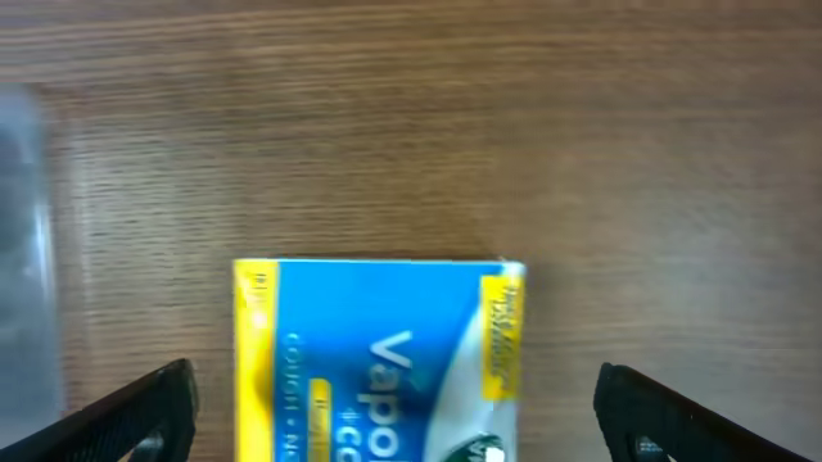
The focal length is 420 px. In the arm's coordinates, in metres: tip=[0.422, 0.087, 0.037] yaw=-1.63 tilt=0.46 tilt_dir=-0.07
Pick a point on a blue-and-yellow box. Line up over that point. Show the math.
Blue-and-yellow box: pixel (379, 340)
Where the gripper would land: (406, 360)
Error right in the picture ≈ -0.007 m
Error up in the picture ≈ 0.005 m
Picture right, in the arm's axes = (cos(yaw), sin(yaw)) = (cos(-1.63), sin(-1.63)) = (-0.059, -0.998)
Picture up, in the arm's axes = (-sin(yaw), cos(yaw)) = (0.998, -0.059)
Move = error right × picture right + error up × picture up = -0.007 × (-0.059, -0.998) + 0.005 × (0.998, -0.059) = (0.005, 0.007) m
Goal = tip + move = (0.422, 0.087) + (0.005, 0.007) = (0.427, 0.094) m
Distance to move = √(0.005² + 0.007²) = 0.009 m
Lined up already (within 0.02 m)? 0.009 < 0.02, so yes
